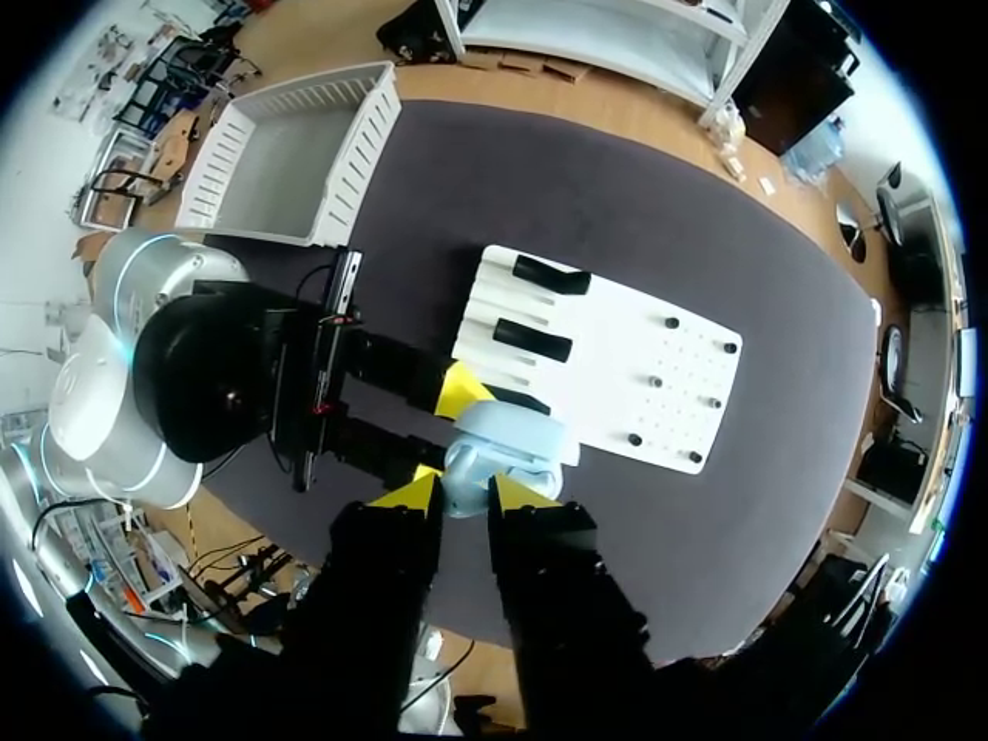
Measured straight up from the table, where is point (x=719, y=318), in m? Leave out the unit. 0.000
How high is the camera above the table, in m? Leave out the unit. 0.318
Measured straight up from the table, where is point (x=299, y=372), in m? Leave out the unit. 0.192
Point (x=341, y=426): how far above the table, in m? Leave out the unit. 0.180
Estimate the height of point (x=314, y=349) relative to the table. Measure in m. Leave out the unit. 0.196
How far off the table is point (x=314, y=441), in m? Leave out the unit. 0.186
